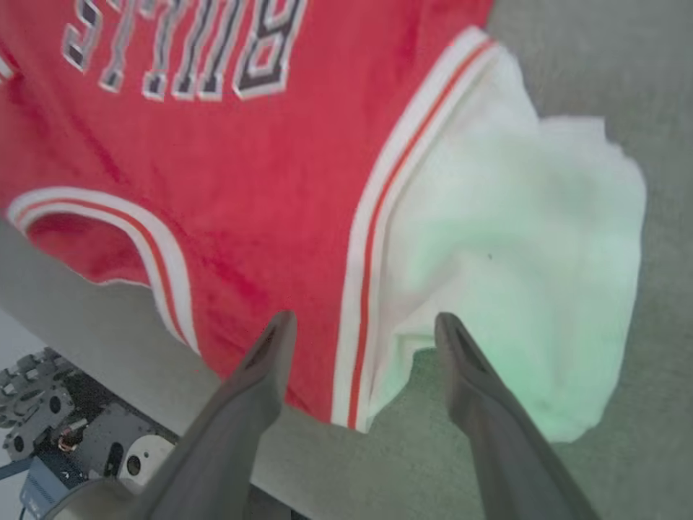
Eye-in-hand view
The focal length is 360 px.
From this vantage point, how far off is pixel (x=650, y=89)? Maybe 12.5cm.
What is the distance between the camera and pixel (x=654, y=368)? Estimated at 12.7cm.
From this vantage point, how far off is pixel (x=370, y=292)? 15.1cm.
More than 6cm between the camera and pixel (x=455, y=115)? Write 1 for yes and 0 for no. 1
